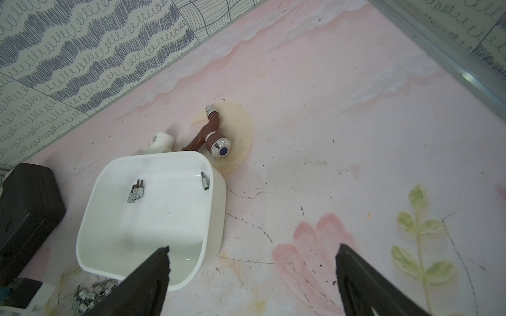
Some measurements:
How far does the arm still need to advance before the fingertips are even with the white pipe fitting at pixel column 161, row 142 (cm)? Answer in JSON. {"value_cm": 24.8}
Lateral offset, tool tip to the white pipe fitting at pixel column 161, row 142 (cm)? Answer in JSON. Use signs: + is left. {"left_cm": 17.2}
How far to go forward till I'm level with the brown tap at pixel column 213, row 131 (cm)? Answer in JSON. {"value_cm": 23.9}
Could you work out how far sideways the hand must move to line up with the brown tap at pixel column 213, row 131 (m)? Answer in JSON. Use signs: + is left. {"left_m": 0.069}
